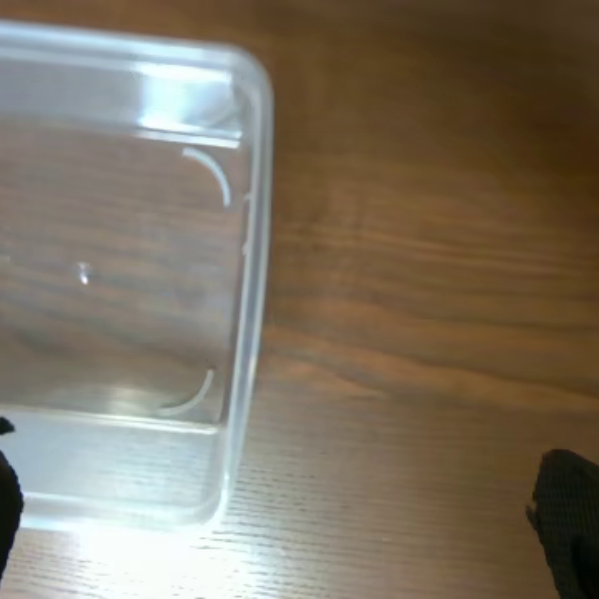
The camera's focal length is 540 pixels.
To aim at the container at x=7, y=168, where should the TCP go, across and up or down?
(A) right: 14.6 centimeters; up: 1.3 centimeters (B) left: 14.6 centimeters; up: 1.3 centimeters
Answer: (B) left: 14.6 centimeters; up: 1.3 centimeters
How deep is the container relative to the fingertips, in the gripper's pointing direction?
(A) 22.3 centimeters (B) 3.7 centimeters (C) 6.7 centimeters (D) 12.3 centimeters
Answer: (A) 22.3 centimeters
